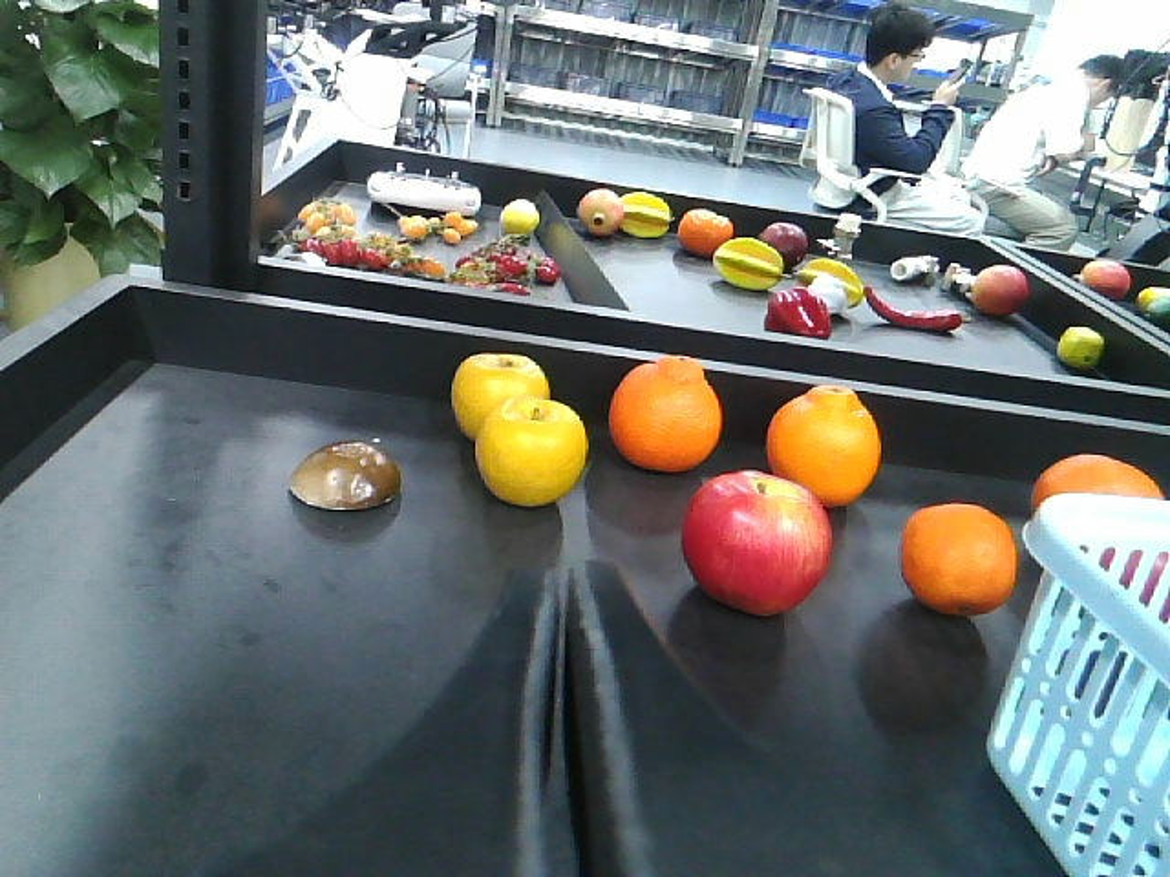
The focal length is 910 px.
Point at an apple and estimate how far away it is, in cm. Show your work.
Pixel: (757, 534)
Edges: (683, 518), (827, 566)
Size in pixels = √((827 − 683)² + (566 − 518)²) = 152 px
Actual size ≈ 9.5 cm
Depth = focal length × actual size / size in pixels = 910 × 9.5 / 152 = 56.9 cm
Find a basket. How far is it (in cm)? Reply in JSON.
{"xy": [1079, 740], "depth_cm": 43.1}
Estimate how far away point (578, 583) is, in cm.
10.8
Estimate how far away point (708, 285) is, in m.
1.331
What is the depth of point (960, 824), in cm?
46.4
